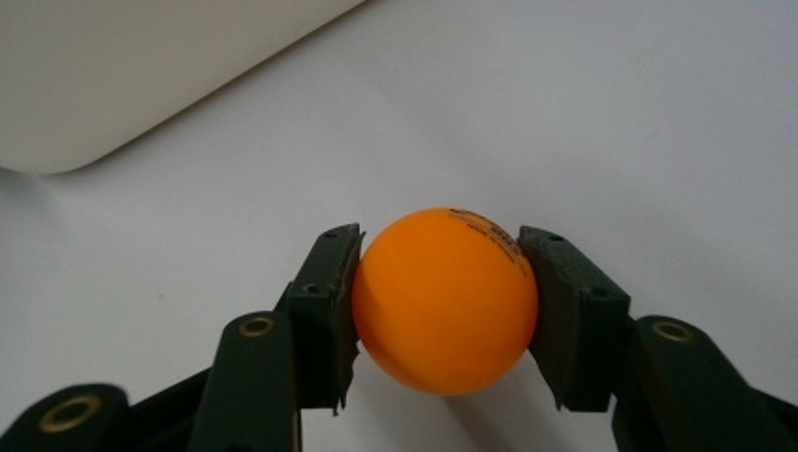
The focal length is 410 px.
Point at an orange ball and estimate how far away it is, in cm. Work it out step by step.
Pixel: (445, 300)
Opposite edges: (376, 236), (509, 370)
Size in the image = √((509 − 376)² + (370 − 236)²) = 189 px
True size ≈ 3.2 cm
Depth = focal length × true size ÷ size in the image = 410 × 3.2 ÷ 189 = 6.9 cm
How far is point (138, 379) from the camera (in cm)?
13.4
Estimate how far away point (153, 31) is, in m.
0.149
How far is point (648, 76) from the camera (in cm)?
17.1
